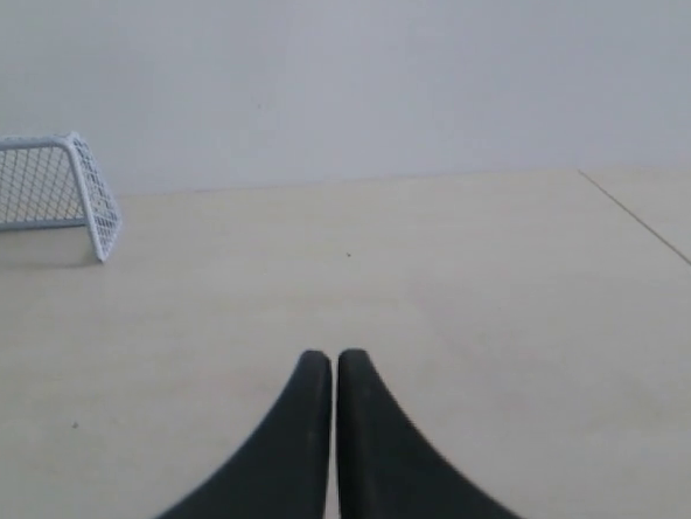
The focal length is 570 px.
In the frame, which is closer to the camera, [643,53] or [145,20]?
[145,20]

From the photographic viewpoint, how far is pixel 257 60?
0.603 meters

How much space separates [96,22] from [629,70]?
576 millimetres

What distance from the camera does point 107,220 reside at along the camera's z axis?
22.75 inches

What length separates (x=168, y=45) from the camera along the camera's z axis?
0.586 metres

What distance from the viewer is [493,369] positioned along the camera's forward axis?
0.412 meters

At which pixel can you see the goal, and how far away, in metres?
[39, 185], 0.620 metres

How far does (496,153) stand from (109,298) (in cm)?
46.6

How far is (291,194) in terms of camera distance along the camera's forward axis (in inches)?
26.81

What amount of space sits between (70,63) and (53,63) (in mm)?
17

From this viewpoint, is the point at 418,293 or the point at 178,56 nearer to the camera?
the point at 418,293

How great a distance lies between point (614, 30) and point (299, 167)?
1.239 feet

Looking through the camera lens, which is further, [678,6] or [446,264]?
[678,6]

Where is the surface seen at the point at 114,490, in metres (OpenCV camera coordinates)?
(-0.131, 0.130, 0.333)

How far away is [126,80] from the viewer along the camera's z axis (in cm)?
60.3

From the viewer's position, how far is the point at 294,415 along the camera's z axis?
3.51 inches

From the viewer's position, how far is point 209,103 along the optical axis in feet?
2.055

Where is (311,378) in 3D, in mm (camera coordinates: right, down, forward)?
(-6, 21, 102)
